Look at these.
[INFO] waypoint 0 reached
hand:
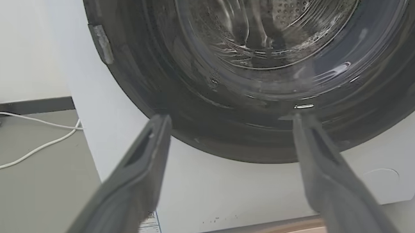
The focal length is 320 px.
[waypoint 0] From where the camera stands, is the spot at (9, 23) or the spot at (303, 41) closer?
The spot at (303, 41).
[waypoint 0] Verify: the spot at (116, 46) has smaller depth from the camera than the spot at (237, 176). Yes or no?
Yes.
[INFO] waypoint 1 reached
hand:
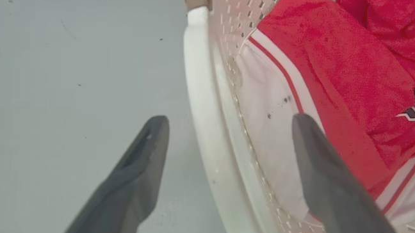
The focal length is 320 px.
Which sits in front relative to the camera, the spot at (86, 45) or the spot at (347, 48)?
The spot at (347, 48).
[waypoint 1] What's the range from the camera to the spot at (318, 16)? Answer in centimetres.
23 cm.
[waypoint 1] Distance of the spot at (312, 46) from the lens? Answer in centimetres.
24 cm.
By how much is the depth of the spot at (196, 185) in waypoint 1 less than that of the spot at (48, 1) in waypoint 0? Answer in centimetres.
11 cm.
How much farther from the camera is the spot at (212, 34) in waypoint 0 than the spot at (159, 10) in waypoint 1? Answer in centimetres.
16 cm.
